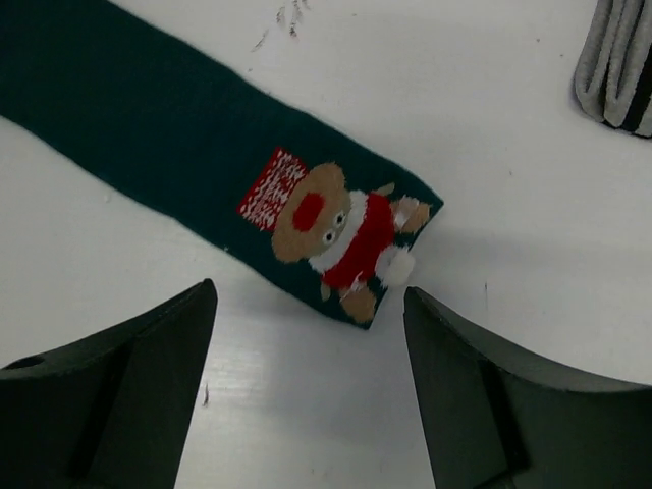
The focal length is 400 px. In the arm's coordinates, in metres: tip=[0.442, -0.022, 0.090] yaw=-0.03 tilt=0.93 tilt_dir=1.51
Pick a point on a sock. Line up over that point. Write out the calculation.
Sock: pixel (313, 209)
Spot straight below the gripper: (308, 286)
Gap right in the picture ≈ 0.002 m
Gap up in the picture ≈ 0.040 m
Picture right, in the arm's axes = (cos(yaw), sin(yaw)) = (cos(-0.03), sin(-0.03)) = (1.000, -0.030)
Picture up, in the arm's axes = (-sin(yaw), cos(yaw)) = (0.030, 1.000)
Move = gap right × picture right + gap up × picture up = 0.002 × (1.000, -0.030) + 0.040 × (0.030, 1.000) = (0.003, 0.040) m
Target = tip + move = (0.442, -0.022) + (0.003, 0.040) = (0.445, 0.018) m
Length of the move = √(0.003² + 0.040²) = 0.040 m
Lined up to begin with (within 0.02 m)? 0.040 ≥ 0.02, so no
